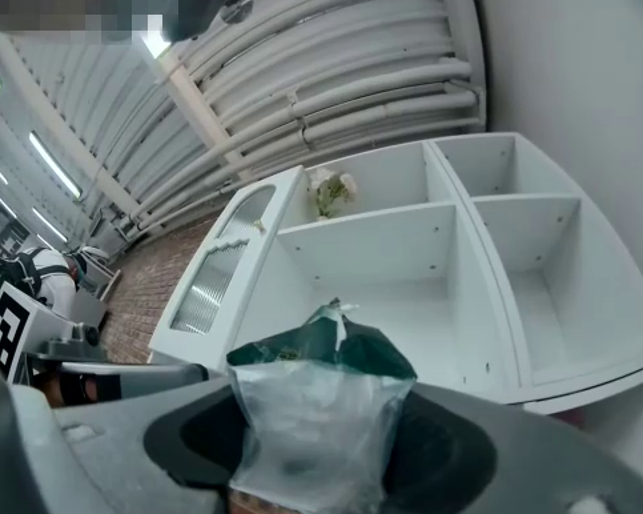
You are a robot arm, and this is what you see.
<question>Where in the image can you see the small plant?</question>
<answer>(329, 188)</answer>
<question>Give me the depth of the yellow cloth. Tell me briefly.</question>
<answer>This image doesn't seem to have a yellow cloth in it.</answer>
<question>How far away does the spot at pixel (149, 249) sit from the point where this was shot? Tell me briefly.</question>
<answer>Approximately 226 centimetres.</answer>
